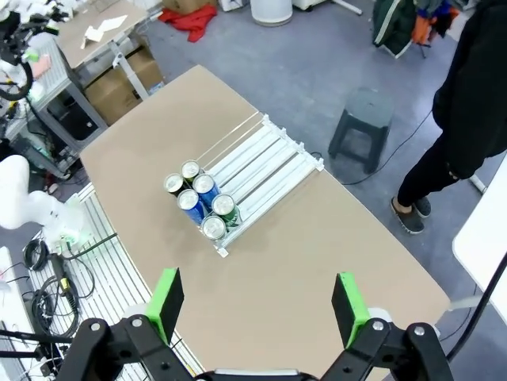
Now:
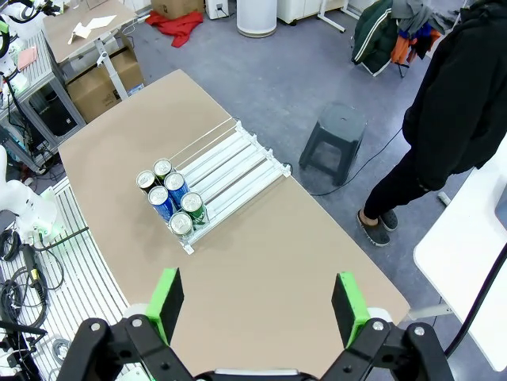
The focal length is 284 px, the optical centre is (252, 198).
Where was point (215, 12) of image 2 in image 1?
[228, 4]
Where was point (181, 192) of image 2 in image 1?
[212, 194]
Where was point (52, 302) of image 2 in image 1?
[84, 310]
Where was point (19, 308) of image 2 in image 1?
[51, 317]
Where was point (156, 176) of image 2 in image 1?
[184, 179]
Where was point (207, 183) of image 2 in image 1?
[238, 182]
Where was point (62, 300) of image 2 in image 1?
[94, 308]
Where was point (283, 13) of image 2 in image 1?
[298, 0]
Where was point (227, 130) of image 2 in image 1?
[255, 125]
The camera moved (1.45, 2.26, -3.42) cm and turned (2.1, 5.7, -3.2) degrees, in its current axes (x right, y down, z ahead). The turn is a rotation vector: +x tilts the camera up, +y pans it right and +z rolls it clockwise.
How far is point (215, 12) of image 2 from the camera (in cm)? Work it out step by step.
In image 1: (228, 4)
Lens distortion: too large to triangulate
Depth by eye ≈ 259.8 cm
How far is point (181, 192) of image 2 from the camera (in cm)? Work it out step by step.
In image 1: (212, 194)
Lens distortion: small
With the camera's turn undone = (212, 194) rotated by (-2.1, -5.7, 3.2) degrees = (183, 201)
Shift in y = 201 − 192 = 9 px, too small to triangulate
Depth by eye ≈ 70.5 cm
